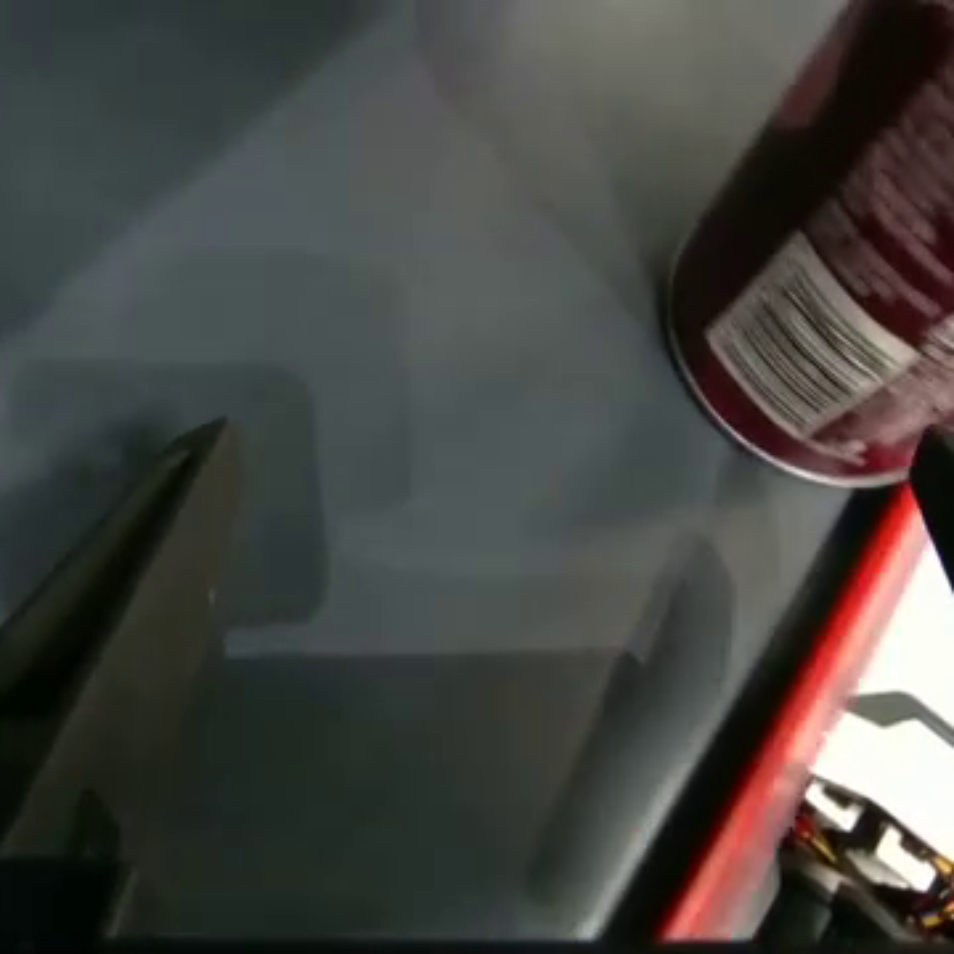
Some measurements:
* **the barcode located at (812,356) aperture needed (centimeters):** 2.4
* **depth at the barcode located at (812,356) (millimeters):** 134
